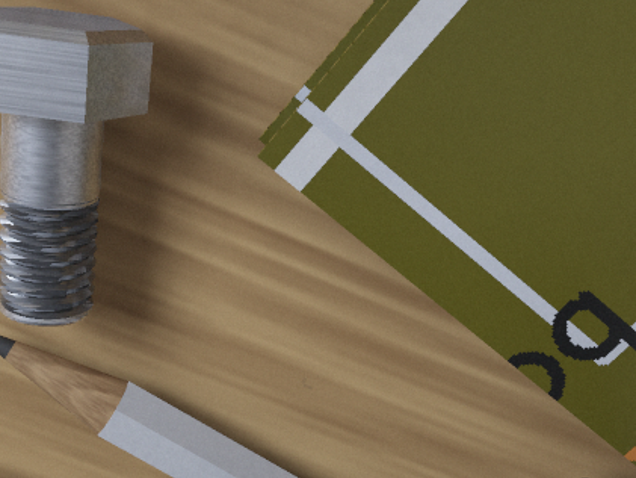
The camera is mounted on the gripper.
Measured from the camera, the bolt at 49,148 is 96 millimeters away.
The range from the camera to the surface at 215,378 is 123 millimeters.
The distance from the camera to the surface at 139,201 is 114 millimeters.
In this image, the depth of the surface at 531,401 is roughly 126 millimeters.
Measured from the camera, the surface at 234,121 is 112 millimeters away.
In this image, the depth of the surface at 2,421 is roughly 124 millimeters.
The depth of the surface at 274,21 is 108 millimeters.
